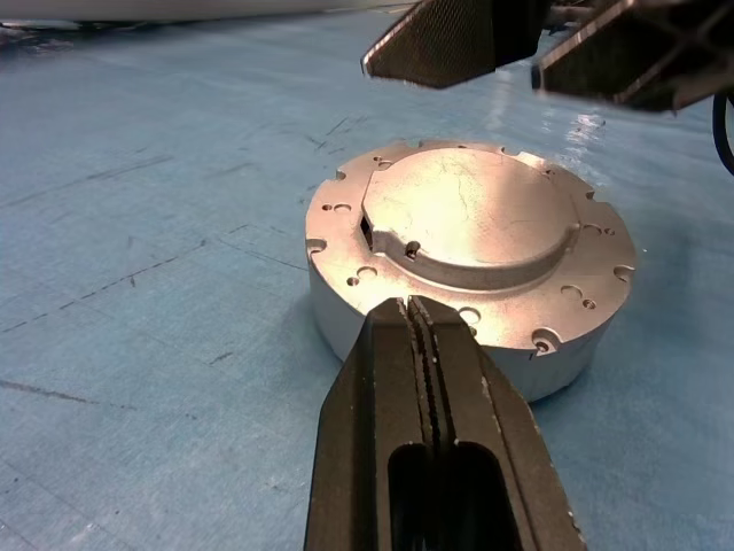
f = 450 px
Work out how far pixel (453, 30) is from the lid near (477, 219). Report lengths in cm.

~6.2 centimeters.

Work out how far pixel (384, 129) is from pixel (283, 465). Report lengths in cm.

~26.4 centimeters.

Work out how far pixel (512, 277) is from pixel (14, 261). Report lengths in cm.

~17.9 centimeters.

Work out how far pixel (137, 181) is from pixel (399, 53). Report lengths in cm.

~15.6 centimeters.

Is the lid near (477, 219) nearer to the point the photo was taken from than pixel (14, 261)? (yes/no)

Yes.

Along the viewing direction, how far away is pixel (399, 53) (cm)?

~13.9 centimeters.

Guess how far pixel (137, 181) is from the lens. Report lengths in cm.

~22.7 centimeters.

